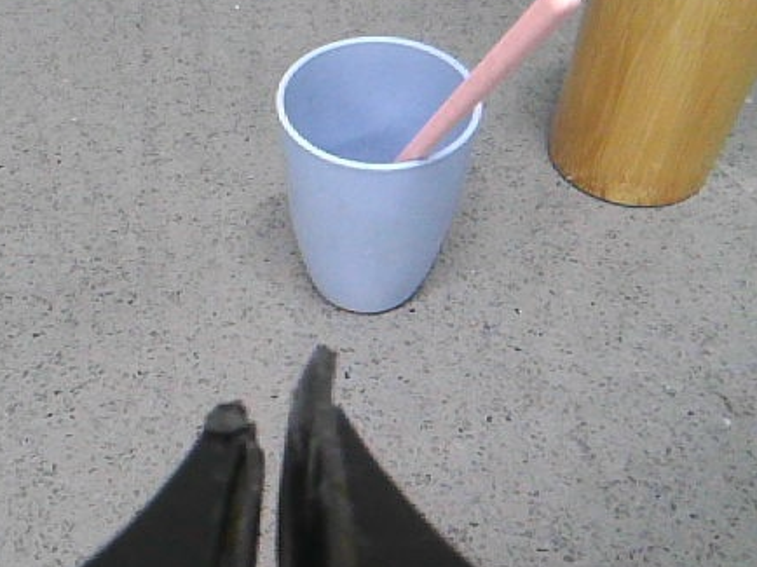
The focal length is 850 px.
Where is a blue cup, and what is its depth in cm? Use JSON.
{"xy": [372, 217], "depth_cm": 32.5}
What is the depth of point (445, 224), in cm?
35.3
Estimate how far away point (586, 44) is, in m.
0.40
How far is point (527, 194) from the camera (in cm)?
43.7
